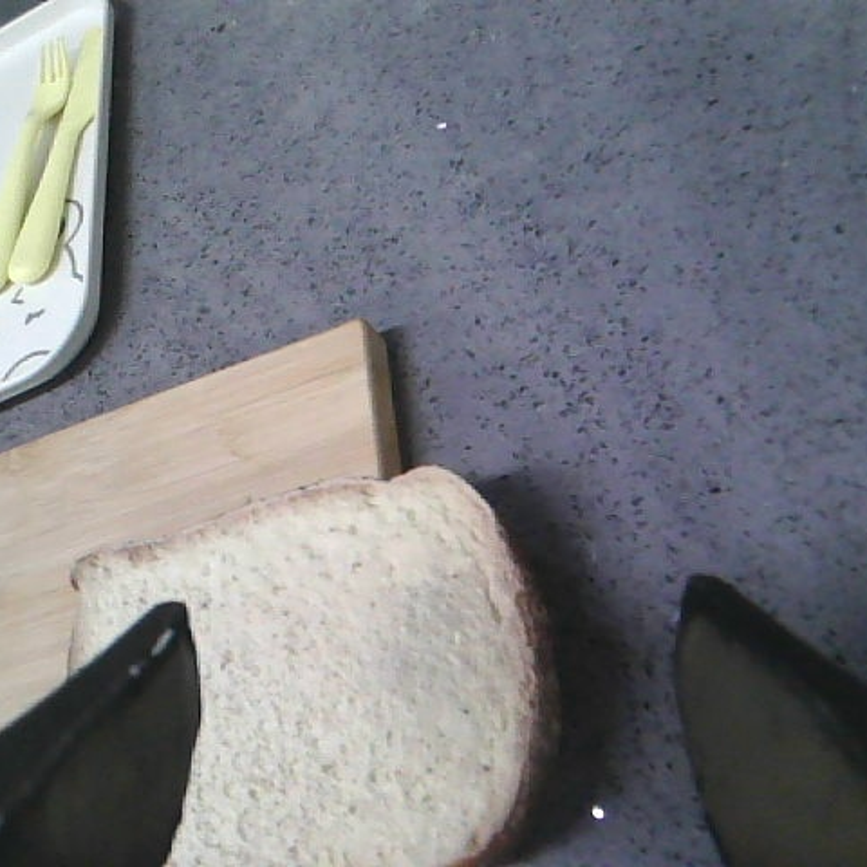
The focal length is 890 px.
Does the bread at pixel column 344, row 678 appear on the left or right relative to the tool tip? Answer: left
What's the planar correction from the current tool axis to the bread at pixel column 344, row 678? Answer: 0.024 metres left, 0.068 metres down
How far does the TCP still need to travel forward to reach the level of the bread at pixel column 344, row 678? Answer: 0.085 metres
